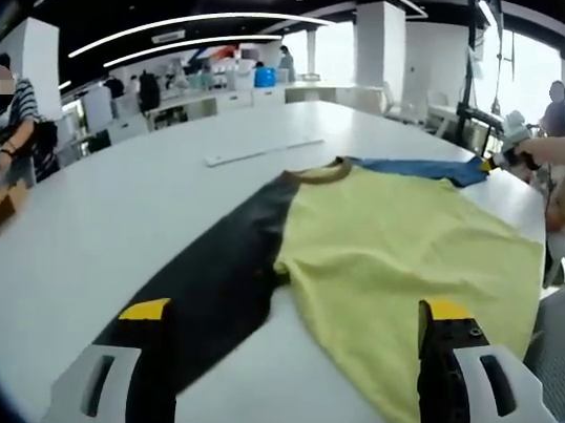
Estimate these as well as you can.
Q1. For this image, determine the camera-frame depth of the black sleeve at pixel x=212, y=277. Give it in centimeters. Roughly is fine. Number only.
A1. 21

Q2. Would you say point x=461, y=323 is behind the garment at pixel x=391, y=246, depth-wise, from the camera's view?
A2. no

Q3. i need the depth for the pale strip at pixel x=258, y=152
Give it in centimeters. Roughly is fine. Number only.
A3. 49

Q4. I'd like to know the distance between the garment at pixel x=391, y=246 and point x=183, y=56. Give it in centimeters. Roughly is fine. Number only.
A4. 660

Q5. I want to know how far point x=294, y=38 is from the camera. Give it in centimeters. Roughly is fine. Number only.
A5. 498

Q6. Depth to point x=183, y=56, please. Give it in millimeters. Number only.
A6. 4466

